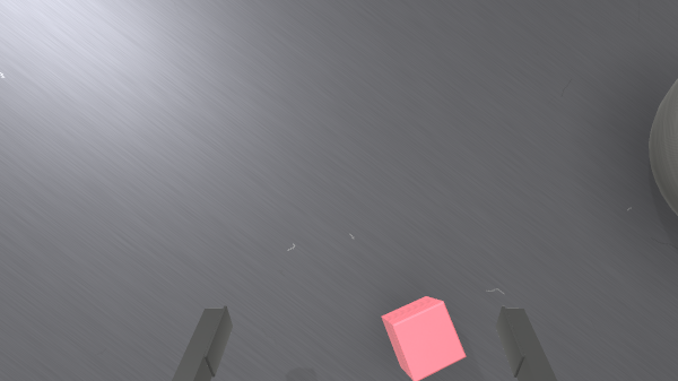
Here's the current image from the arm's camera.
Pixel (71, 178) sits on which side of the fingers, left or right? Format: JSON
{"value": "left"}
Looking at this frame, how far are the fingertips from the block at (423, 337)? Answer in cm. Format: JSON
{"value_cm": 3.4}
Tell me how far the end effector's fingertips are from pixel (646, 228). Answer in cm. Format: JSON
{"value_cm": 17.1}
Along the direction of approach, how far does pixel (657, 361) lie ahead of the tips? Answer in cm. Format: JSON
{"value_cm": 2.6}
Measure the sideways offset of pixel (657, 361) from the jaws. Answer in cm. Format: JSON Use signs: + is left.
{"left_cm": -14.8}
